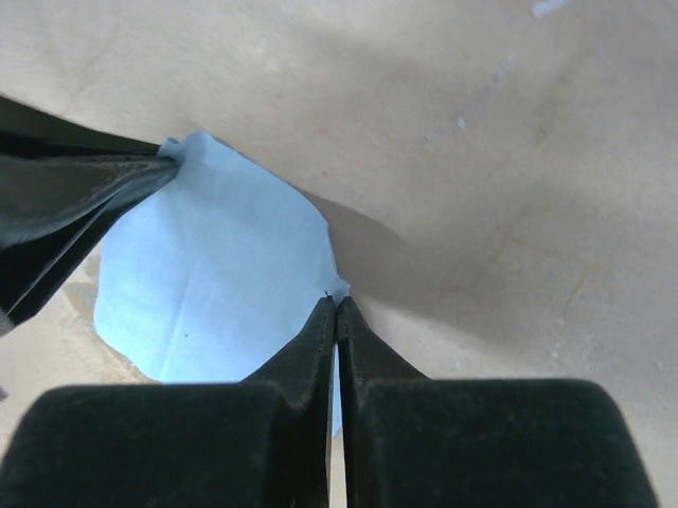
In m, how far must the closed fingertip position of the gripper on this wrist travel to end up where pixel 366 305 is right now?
0.013

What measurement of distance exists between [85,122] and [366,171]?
12.8cm

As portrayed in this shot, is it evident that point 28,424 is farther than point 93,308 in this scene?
No

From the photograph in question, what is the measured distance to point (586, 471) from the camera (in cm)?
3.0

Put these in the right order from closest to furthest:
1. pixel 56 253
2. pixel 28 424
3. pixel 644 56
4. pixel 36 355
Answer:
pixel 28 424
pixel 644 56
pixel 56 253
pixel 36 355

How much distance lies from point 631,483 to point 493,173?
0.360 feet

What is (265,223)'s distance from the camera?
6.41 inches

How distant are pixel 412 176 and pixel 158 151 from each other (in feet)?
0.315

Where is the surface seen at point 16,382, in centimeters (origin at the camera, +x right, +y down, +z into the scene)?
(-22.0, 8.2, 27.5)

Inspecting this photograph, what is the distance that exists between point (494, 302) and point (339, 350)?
0.063 m

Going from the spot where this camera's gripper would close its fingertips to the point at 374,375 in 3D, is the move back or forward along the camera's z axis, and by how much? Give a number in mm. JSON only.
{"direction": "back", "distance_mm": 66}

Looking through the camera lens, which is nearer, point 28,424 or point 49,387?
point 28,424

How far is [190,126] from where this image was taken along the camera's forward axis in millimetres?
160

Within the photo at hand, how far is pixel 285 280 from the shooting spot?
0.166 meters

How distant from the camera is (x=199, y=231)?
0.174m

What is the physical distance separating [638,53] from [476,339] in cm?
9.6

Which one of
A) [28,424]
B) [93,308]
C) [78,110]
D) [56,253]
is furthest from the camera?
[93,308]

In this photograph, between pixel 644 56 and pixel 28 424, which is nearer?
pixel 28 424

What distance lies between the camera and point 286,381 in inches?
3.17

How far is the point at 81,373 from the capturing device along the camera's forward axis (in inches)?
9.62

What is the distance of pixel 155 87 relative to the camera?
159 mm

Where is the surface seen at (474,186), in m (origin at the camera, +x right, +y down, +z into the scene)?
(0.040, -0.023, 0.131)

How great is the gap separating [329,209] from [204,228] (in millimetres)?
57

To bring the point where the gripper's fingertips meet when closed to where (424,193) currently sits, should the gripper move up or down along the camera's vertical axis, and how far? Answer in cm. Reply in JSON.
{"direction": "up", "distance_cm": 3.8}

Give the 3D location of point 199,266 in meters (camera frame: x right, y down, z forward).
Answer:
(-0.063, 0.003, 0.179)

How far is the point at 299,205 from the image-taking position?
15.5cm

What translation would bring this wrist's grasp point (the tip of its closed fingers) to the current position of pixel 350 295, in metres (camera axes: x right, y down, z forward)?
(0.003, -0.002, 0.011)
